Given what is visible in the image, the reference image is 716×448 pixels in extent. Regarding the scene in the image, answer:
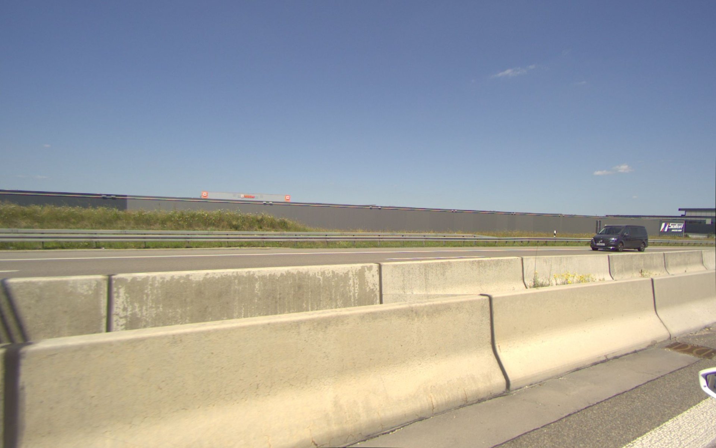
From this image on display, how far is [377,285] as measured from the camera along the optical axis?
228 inches

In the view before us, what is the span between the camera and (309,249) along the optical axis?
1900cm

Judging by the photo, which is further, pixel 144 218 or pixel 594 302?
pixel 144 218

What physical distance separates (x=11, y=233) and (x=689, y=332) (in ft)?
74.2

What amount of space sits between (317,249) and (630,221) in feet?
84.6

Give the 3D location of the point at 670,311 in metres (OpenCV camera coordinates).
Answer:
(4.72, 1.24, 5.60)

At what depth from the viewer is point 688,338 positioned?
5175 mm

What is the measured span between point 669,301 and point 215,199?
62.0m

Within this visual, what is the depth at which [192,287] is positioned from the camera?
438 cm

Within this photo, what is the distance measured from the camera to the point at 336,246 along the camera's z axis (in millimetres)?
21570

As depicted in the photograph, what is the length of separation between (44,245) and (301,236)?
12292 millimetres

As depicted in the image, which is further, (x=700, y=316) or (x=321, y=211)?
(x=321, y=211)

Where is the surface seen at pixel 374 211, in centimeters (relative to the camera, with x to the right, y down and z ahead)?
(298, -313, 7667)

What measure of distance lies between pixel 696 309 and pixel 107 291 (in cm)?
852

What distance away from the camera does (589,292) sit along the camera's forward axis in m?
4.60

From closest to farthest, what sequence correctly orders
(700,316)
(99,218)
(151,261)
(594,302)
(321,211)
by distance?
1. (594,302)
2. (700,316)
3. (151,261)
4. (99,218)
5. (321,211)

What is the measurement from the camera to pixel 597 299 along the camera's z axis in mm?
4694

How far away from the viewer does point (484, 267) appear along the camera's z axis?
700 cm

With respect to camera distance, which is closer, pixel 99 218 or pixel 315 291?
pixel 315 291

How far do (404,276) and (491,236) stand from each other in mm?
26918

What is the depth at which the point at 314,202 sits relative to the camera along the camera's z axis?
6967 cm

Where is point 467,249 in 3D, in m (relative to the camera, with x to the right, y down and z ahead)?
(6.08, 1.28, 20.89)

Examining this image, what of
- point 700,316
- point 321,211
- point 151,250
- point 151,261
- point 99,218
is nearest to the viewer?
point 700,316
